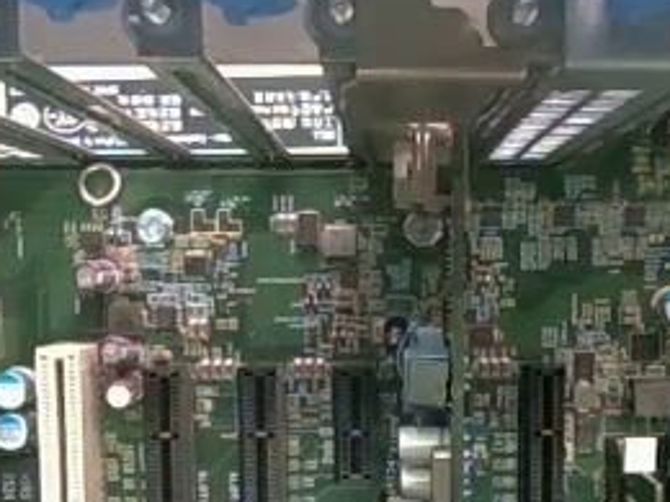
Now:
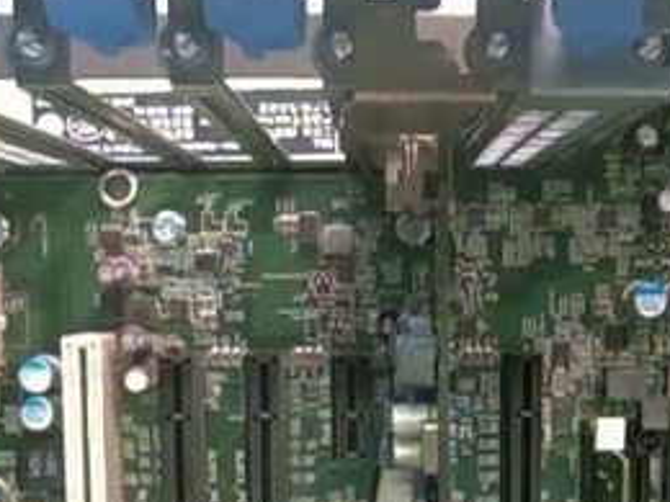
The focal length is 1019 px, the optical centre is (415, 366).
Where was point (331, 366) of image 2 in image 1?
[332, 379]
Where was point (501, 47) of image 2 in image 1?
[530, 12]
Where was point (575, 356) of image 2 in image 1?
[600, 368]
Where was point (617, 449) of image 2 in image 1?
[646, 471]
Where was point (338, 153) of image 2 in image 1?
[341, 145]
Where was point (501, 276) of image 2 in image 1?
[518, 281]
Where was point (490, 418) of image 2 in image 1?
[507, 436]
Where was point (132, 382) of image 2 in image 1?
[115, 397]
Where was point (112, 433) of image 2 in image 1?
[93, 453]
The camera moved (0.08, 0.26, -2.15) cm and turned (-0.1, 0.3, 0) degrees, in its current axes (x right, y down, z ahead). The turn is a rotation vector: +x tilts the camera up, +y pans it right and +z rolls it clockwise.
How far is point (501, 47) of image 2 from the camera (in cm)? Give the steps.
Match in image 1: (530, 12)
Lens distortion: small
With the camera's turn undone = (530, 12) rotated by (0.1, -0.3, 0) degrees = (525, 10)
Disparity in y = 10 - 47 = -37 px
Pixels from centre = 10 - 366 = -356 px
Depth = (focal length · move down - pixels from centre · move ahead) / disparity = (1019 · 0.26 - (-356) · (-2.15)) / (-37) = (264.94 - 765.4) / (-37) = -500.46 / (-37) = 13.5 cm
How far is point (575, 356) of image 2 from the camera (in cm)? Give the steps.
Match in image 1: (600, 368)
Lens distortion: small
With the camera's turn undone = (600, 368) rotated by (0.1, -0.3, 0) degrees = (594, 366)
Disparity in x = 594 - 575 = 19 px
Pixels from centre = 594 - 415 = 179 px
Depth = (focal length · move right - pixels from centre · move ahead) / disparity = (1019 · 0.08 - 179 · (-2.15)) / 19 = (81.52 - (-384.85)) / 19 = 466.37 / 19 = 24.5 cm
